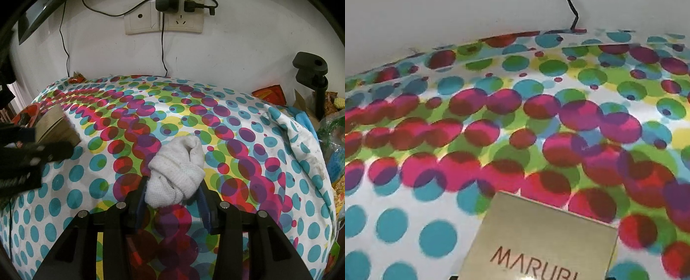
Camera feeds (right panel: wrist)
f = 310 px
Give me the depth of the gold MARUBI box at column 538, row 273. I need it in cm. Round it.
Approximately 8cm
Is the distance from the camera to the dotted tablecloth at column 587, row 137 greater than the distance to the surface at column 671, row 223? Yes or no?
Yes
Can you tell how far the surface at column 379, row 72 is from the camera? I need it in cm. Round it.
Approximately 29cm
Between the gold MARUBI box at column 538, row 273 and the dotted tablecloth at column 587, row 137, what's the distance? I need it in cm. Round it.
Approximately 13cm
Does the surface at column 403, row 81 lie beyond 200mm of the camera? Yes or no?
Yes
